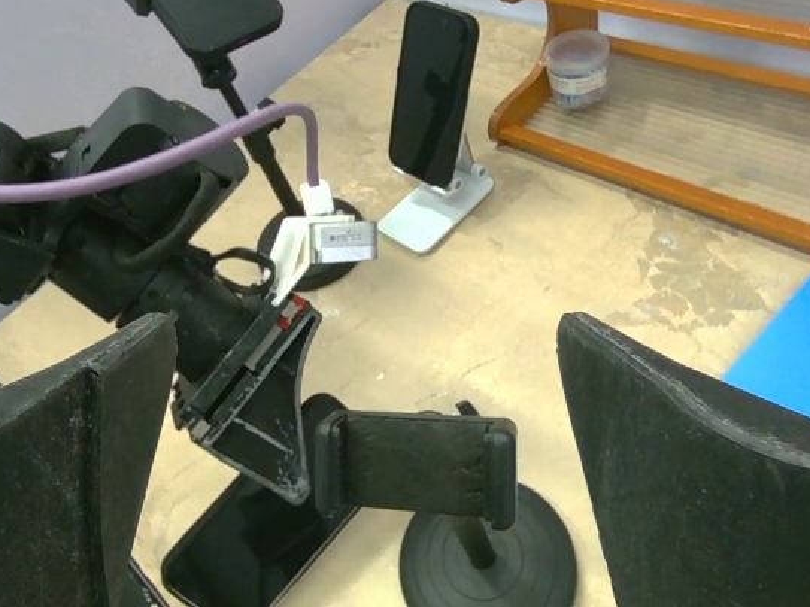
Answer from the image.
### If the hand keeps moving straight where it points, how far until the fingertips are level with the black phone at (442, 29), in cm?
39.0 cm along the approach axis.

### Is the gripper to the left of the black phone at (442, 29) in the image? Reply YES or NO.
YES

